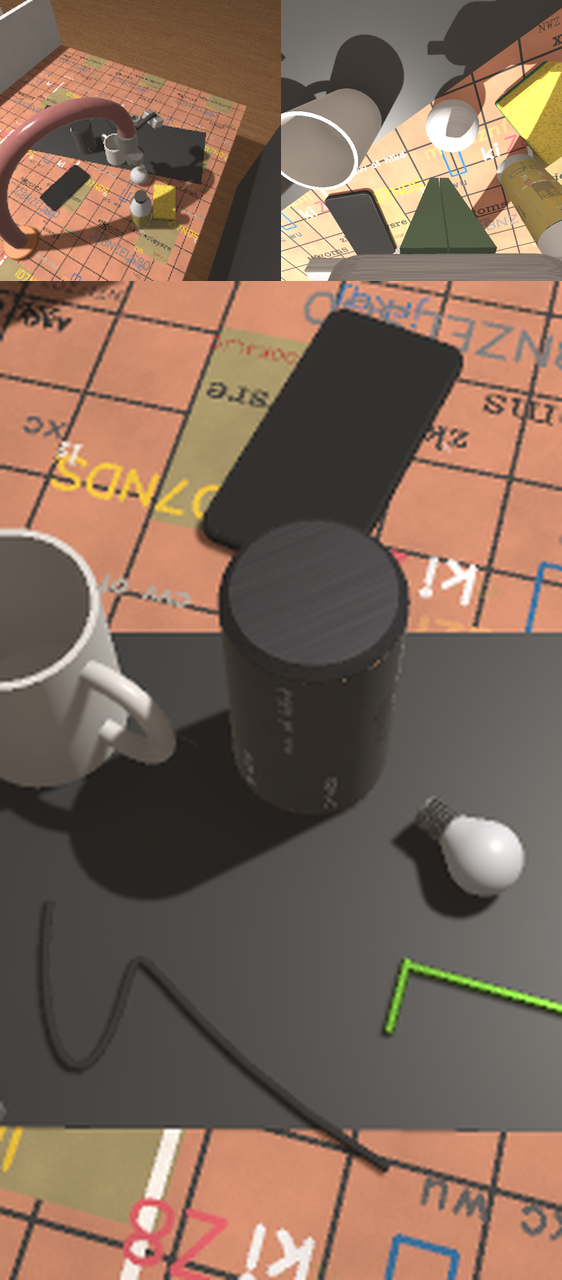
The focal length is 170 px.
The point at [539, 71] has a depth from the camera of 177 mm.
A straight line from the phone located at [361, 222] to the mug located at [319, 143] would be 161 mm long.
Checking the sponge located at [548, 111] against the phone located at [361, 222], the farther from the camera turns out to be the phone.
The depth of the mug located at [319, 143] is 196 mm.
From where the picture was taken, the bottle located at [556, 216] is about 150 mm away.
